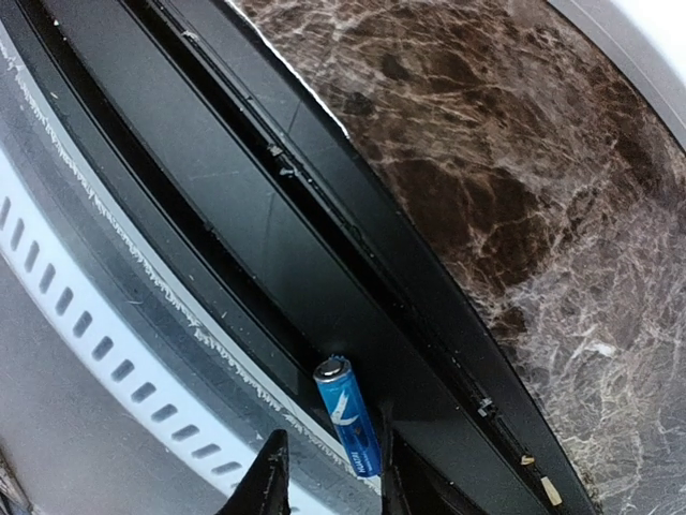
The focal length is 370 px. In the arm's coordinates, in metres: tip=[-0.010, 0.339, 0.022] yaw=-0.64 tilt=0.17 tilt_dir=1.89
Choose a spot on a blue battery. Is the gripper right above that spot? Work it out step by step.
Blue battery: at (334, 376)
Going straight down, the gripper lands at: (334, 444)
Gap right in the picture ≈ -0.001 m
Gap up in the picture ≈ 0.021 m
Picture right, in the arm's axes = (cos(yaw), sin(yaw)) = (cos(-0.64), sin(-0.64)) = (0.802, -0.597)
Picture up, in the arm's axes = (-sin(yaw), cos(yaw)) = (0.597, 0.802)
Move = gap right × picture right + gap up × picture up = -0.001 × (0.802, -0.597) + 0.021 × (0.597, 0.802) = (0.012, 0.017) m
New position = tip + move = (-0.010, 0.339) + (0.012, 0.017) = (0.002, 0.356) m
Distance to move = √(0.012² + 0.017²) = 0.021 m
Lined up (within 0.02 m)? 0.021 ≥ 0.02, so no
